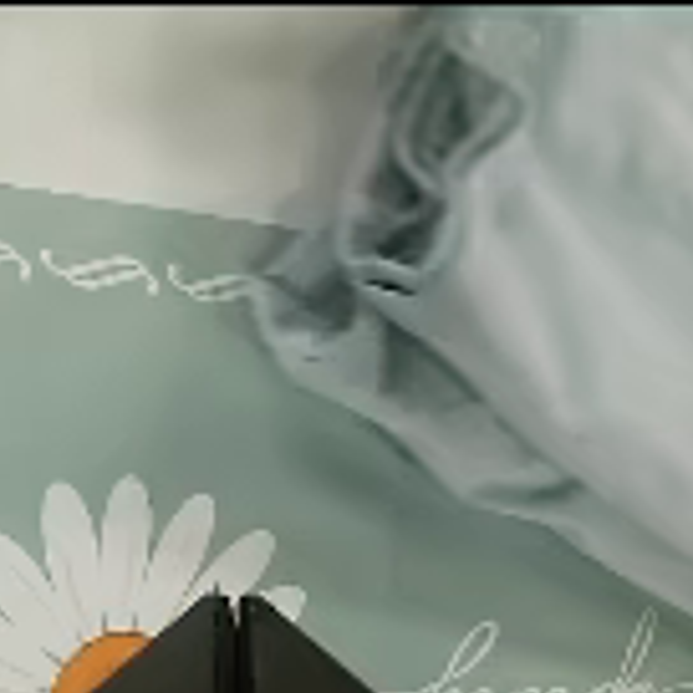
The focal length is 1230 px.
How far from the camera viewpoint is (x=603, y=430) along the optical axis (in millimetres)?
388

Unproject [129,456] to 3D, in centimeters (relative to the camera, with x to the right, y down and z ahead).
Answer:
(-5.7, 2.9, 31.7)

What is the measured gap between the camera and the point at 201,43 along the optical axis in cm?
32.9

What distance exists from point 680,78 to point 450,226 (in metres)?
0.101

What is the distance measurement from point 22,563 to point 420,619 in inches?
4.78

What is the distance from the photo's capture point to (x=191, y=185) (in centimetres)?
32.7

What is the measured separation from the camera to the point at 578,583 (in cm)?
38.8

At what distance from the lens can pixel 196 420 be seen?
1.071 feet

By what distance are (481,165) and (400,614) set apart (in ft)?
0.440

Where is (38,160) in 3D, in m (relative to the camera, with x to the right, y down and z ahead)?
(-0.077, -0.047, 0.307)

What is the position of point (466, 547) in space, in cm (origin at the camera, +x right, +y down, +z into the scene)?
(3.6, 6.1, 36.8)

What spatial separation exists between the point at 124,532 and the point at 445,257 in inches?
4.92

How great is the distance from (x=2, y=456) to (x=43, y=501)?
0.052 feet

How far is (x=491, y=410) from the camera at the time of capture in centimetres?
37.3

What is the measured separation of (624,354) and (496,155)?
3.00 inches

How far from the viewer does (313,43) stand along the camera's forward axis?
34.6 centimetres

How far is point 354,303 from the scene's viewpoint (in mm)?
351

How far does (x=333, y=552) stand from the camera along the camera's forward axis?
0.346 m
